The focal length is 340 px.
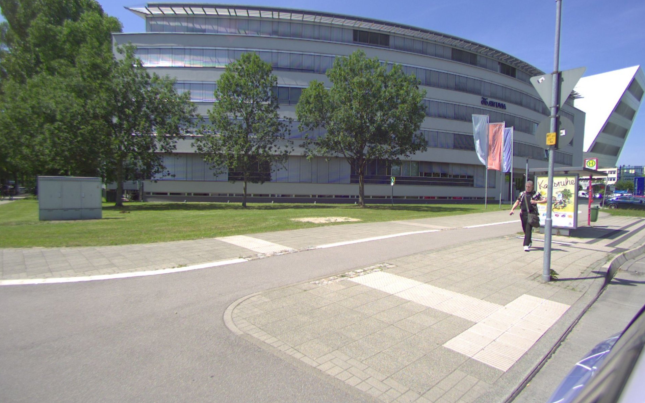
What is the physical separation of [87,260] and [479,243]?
9.17m

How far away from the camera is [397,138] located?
23122 millimetres

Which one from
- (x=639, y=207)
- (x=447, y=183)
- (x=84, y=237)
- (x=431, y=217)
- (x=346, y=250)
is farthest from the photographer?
(x=447, y=183)

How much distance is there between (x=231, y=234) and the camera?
9.77 m

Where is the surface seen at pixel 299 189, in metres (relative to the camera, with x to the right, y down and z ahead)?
(-2.40, -1.18, 34.26)

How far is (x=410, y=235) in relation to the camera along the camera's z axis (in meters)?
10.3

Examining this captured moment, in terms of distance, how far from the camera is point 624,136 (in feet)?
238

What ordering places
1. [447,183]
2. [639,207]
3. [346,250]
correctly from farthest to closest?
[447,183], [639,207], [346,250]

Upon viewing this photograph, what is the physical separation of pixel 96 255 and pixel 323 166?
28737 millimetres

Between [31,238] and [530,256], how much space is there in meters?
12.3

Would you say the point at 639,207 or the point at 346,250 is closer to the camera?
the point at 346,250

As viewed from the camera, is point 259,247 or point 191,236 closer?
point 259,247

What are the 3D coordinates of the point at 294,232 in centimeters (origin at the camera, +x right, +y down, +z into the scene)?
(-86, 92, 1031)

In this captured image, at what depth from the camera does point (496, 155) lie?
28888 millimetres

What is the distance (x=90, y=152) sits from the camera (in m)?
20.5

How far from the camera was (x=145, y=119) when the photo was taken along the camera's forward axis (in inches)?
936

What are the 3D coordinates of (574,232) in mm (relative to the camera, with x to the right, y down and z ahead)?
(9462, 1110, 12736)

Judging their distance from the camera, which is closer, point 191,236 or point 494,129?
point 191,236

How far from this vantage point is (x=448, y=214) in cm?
1937

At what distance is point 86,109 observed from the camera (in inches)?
832

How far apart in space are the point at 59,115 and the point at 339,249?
68.5 feet

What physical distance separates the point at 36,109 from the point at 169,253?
21.4 meters

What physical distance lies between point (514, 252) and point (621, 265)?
92.2 inches
